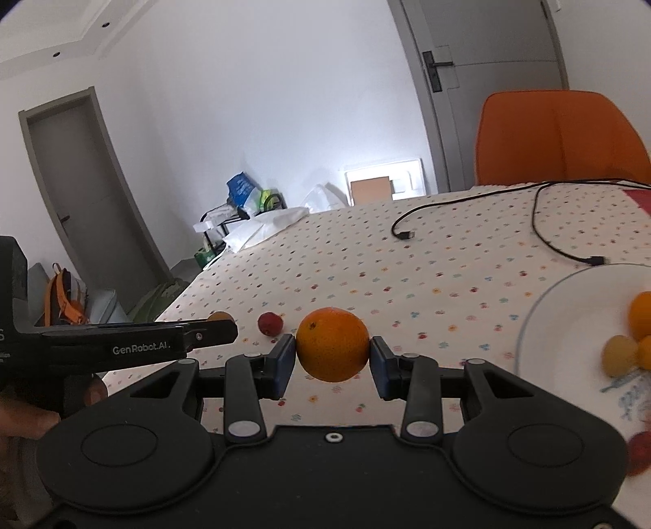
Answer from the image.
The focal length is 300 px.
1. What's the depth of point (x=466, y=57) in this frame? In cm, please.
117.5 cm
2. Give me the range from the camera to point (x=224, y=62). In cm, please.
153.6 cm
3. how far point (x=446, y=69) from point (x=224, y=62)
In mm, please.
1357 mm
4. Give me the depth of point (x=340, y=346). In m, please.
0.122 m
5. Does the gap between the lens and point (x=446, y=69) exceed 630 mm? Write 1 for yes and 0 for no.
1
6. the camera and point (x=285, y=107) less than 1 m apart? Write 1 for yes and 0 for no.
0
